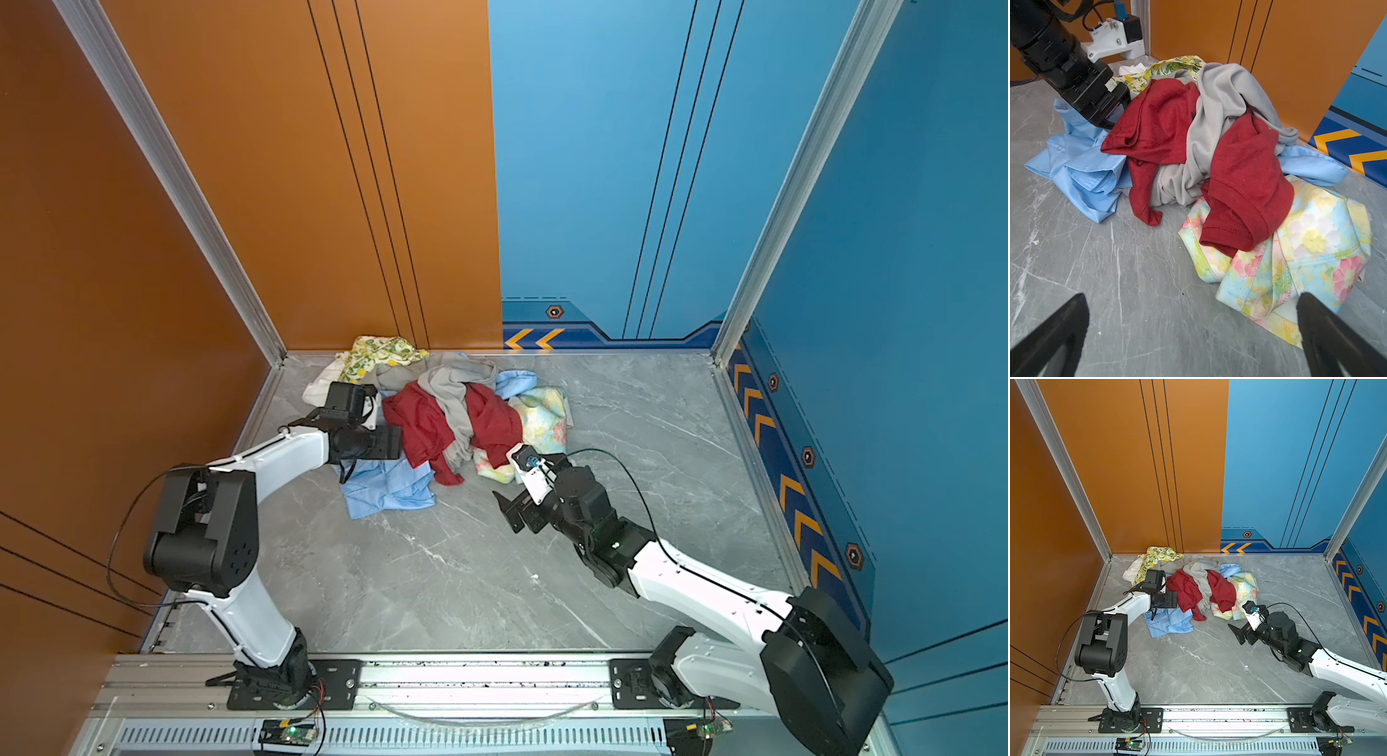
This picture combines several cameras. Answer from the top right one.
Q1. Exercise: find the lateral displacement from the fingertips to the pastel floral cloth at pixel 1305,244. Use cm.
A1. 12.4cm to the right.

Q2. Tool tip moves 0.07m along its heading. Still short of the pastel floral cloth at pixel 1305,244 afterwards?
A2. Yes.

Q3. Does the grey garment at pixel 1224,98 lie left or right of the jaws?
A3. Right.

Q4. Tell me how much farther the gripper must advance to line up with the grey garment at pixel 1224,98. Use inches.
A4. 7.8in.

